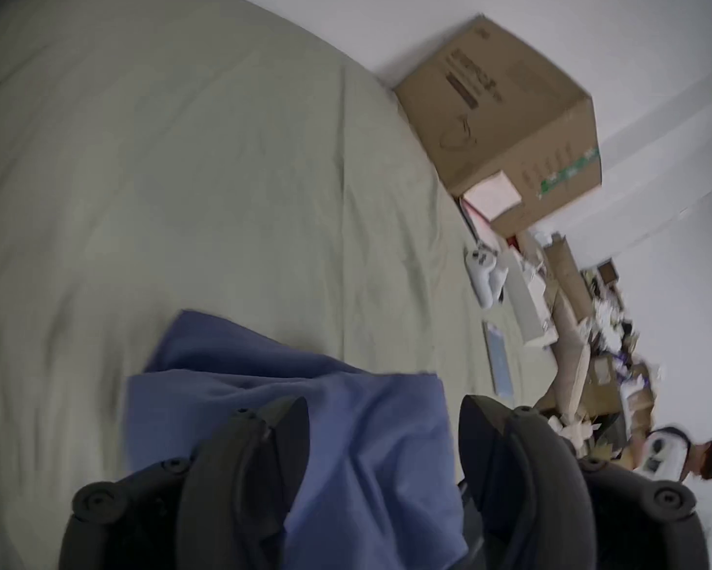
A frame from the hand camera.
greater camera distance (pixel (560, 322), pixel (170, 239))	Pixel (560, 322)
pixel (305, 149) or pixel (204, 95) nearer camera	Pixel (204, 95)
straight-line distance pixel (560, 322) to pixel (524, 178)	64.0 cm
